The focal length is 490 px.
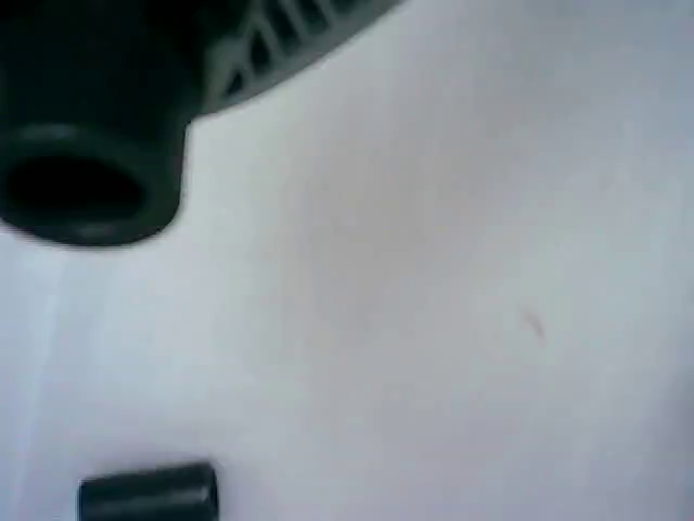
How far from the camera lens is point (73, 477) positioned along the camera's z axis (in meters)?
0.239

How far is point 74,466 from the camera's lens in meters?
0.240

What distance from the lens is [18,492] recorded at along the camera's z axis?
0.774 ft

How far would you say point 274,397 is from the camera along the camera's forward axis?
0.257m

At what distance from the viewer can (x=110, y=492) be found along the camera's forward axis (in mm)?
236

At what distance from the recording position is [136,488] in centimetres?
23.7
